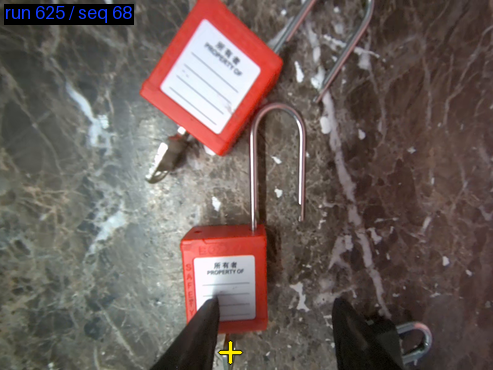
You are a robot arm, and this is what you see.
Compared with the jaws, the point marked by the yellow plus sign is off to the left.
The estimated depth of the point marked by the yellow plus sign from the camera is 115 millimetres.
